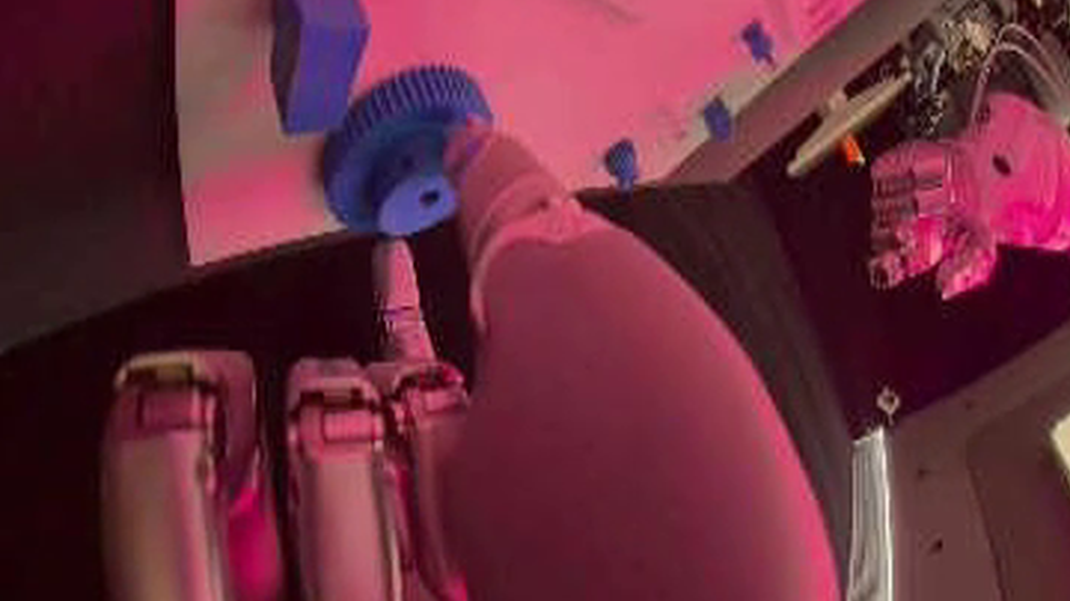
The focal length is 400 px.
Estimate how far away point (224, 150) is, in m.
0.086
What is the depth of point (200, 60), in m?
0.063
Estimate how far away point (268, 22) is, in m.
0.067
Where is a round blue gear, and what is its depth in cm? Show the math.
Position in the image: (381, 171)
Opposite edges: (366, 230), (436, 66)
Size in the image = √((436 - 366)² + (230 - 66)²) = 178 px
Actual size ≈ 5.1 cm
Distance from the camera = focal length · actual size / size in the image = 400 · 5.1 / 178 = 11.5 cm
